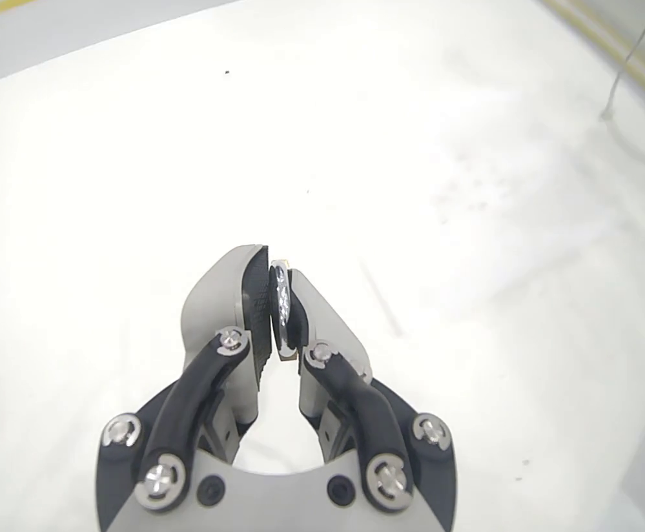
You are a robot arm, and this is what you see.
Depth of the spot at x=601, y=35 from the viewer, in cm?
204.0
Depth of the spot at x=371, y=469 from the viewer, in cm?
6.0
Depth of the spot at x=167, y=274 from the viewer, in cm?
20.9
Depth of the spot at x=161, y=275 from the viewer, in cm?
20.8
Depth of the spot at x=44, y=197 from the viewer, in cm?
20.0
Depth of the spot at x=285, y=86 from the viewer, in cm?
30.0
